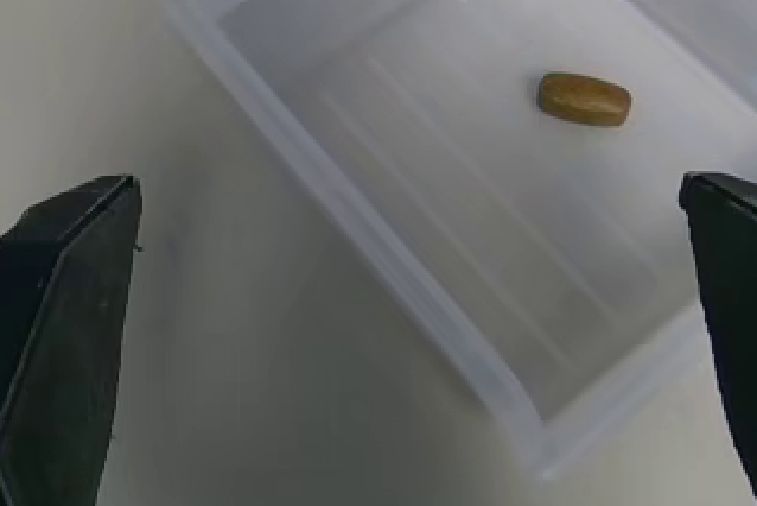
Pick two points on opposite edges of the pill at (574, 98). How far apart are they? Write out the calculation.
True span: about 2.0 cm
Opposite edges: (535, 91), (631, 110)
Span in pixels = sqrt((631 - 535)^2 + (110 - 91)^2) = 98 px
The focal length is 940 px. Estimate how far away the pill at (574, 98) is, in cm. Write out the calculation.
Distance = focal length * true span / span in pixels = 940 * 2.0 / 98 = 19.2 cm
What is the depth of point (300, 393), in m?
0.179
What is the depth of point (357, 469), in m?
0.171
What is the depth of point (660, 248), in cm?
18.4
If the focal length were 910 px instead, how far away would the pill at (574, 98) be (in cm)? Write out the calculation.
Distance = focal length * true span / span in pixels = 910 * 2.0 / 98 = 18.6 cm
